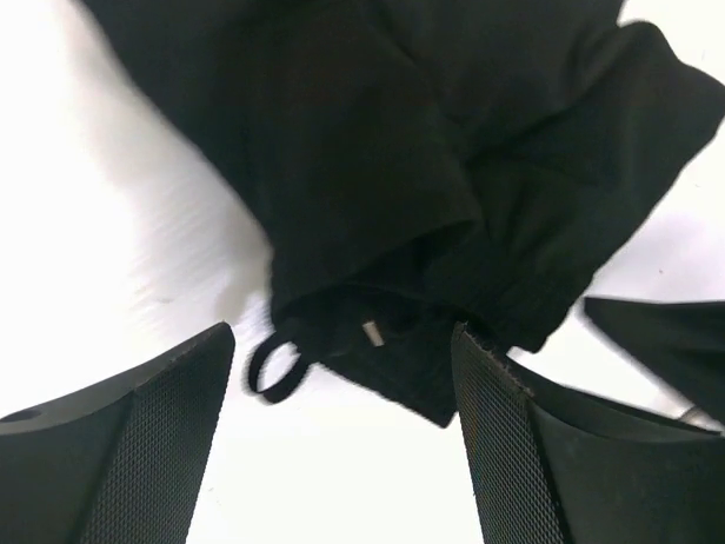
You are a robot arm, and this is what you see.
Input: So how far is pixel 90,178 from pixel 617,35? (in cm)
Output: Approximately 25.4cm.
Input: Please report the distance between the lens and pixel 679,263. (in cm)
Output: About 38.7cm from the camera.
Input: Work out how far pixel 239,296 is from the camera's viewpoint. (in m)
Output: Approximately 0.234m.
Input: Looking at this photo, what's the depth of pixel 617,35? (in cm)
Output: About 22.8cm from the camera.
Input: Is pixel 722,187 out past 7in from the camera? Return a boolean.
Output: True
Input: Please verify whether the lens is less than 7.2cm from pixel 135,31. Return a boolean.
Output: False
